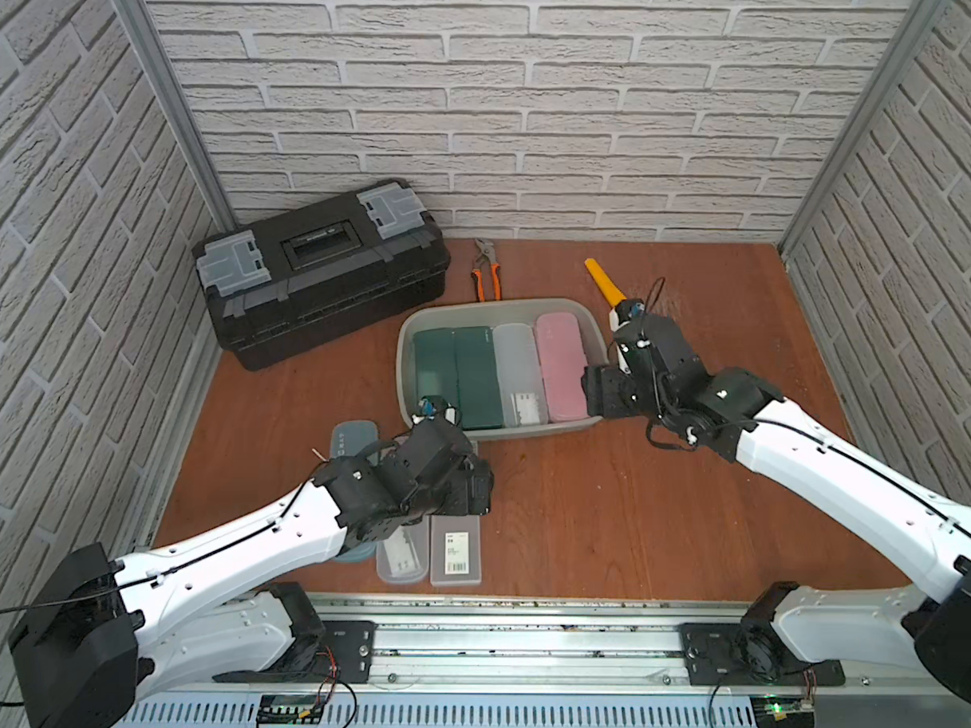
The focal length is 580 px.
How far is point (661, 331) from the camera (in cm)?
60.0
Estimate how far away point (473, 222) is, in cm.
123.0
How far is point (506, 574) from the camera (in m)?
0.82
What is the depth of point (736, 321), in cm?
111.5
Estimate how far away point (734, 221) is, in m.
1.23
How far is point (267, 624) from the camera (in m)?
0.61
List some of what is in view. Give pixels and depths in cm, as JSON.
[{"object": "dark green flat pencil case", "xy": [478, 391], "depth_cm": 97.9}, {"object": "clear frosted pencil case", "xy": [519, 389], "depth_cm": 99.9}, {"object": "black plastic toolbox", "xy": [282, 290], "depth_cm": 93.0}, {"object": "orange-handled pliers", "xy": [486, 259], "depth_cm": 119.9}]
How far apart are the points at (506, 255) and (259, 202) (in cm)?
52.0
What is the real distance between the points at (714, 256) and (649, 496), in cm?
56.8
